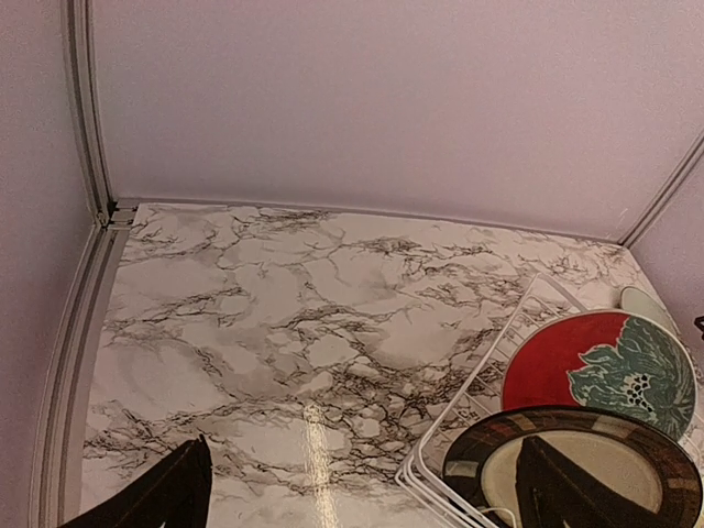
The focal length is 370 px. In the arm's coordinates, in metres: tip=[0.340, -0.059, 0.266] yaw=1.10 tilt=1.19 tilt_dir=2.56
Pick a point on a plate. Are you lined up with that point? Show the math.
Plate: at (612, 360)
Spot straight below the gripper: (287, 520)
Gap right in the image ≈ 0.284 m
Gap up in the image ≈ 0.113 m
Image right, in the arm's axes = (cos(yaw), sin(yaw)) = (cos(1.10), sin(1.10)) = (0.454, 0.891)
Image up, in the arm's axes = (-sin(yaw), cos(yaw)) = (-0.891, 0.454)
Move = gap right * image right + gap up * image up = 0.284 * (0.454, 0.891) + 0.113 * (-0.891, 0.454) = (0.028, 0.304) m
Goal = tip + move = (0.340, -0.059) + (0.028, 0.304) = (0.368, 0.245) m
Length of the move = sqrt(0.028^2 + 0.304^2) = 0.305 m
Lined up (within 0.02 m)? 0.305 >= 0.02, so no
